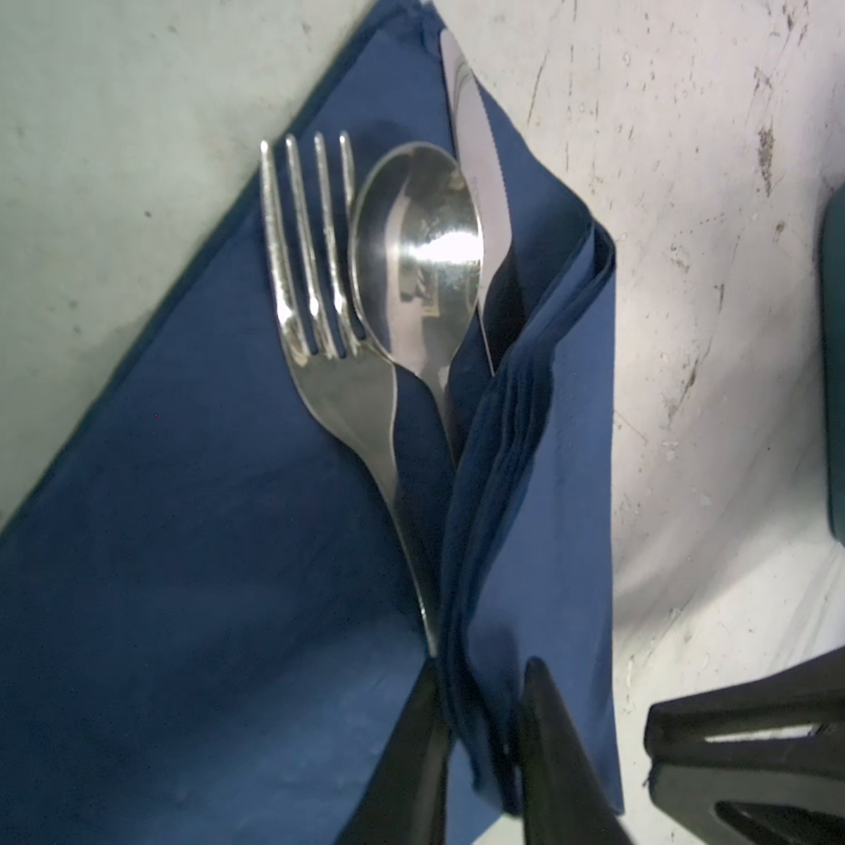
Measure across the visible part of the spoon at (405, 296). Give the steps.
Physical size ≈ 3.1 cm
Endpoints: (352, 290), (476, 304)
Apparent size = sqrt((476 - 352)^2 + (304 - 290)^2) = 125 px
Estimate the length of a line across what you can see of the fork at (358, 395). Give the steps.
Physical size ≈ 2.0 cm
Endpoints: (309, 411), (396, 384)
Apparent size = sqrt((396 - 309)^2 + (411 - 384)^2) = 91 px
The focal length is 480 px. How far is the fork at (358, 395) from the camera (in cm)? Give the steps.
Distance = focal length * physical size / apparent size = 480 * 2.0 / 91 = 10.5 cm
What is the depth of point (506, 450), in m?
0.111
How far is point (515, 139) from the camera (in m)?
0.130
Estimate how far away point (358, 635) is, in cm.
11.5
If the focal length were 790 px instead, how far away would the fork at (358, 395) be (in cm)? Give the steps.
Distance = focal length * physical size / apparent size = 790 * 2.0 / 91 = 17.4 cm
